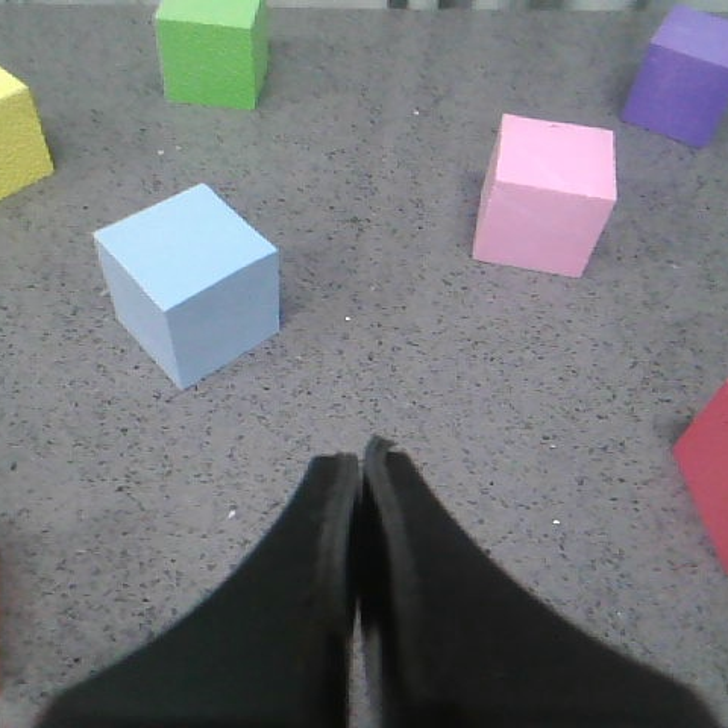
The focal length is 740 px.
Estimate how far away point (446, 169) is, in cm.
47.8
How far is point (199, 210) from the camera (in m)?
0.352
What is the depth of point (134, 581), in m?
0.300
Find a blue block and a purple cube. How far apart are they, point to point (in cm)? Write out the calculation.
Blue block: at (191, 273), depth ≈ 32.6 cm
Purple cube: at (699, 52), depth ≈ 47.3 cm
Offset across the image ≈ 32.5 cm
Depth offset = 47.3 - 32.6 = 14.7 cm
Distance = √(offset across the image² + depth offset²) = √(32.5² + 14.7²) = 35.7 cm
